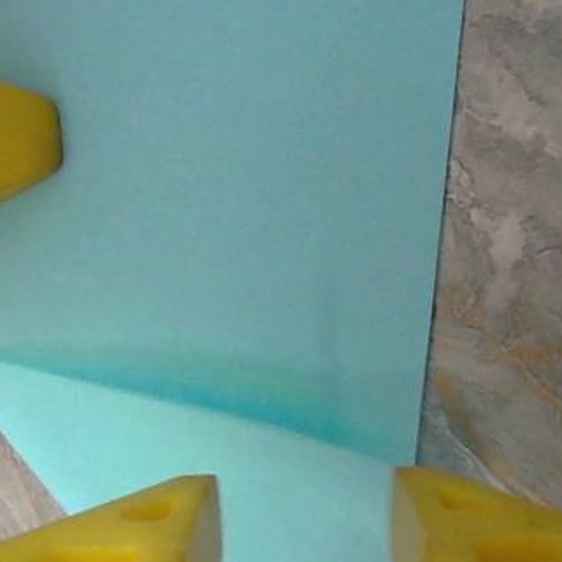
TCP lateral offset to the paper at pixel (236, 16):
Left by 0.6 inches.
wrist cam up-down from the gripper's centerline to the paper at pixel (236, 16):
Up by 2.1 inches.
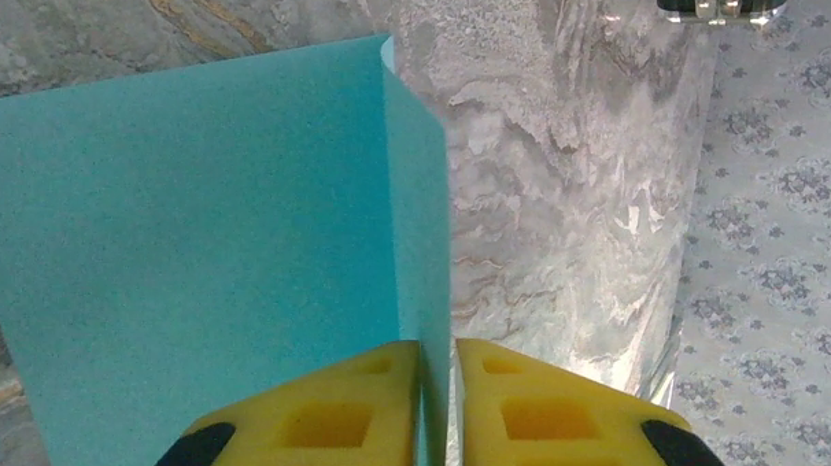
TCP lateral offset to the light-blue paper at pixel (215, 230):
Left by 1.7 inches.
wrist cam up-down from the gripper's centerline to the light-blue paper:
Up by 0.6 inches.
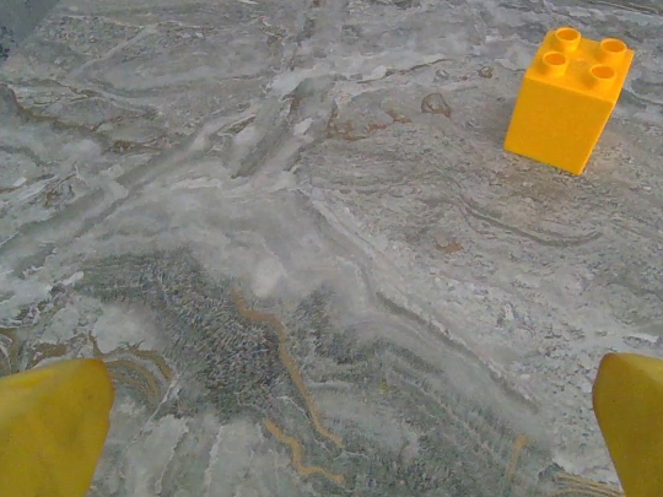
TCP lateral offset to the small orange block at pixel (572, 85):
Right by 3.1 inches.
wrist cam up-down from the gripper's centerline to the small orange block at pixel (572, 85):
Up by 1.4 inches.
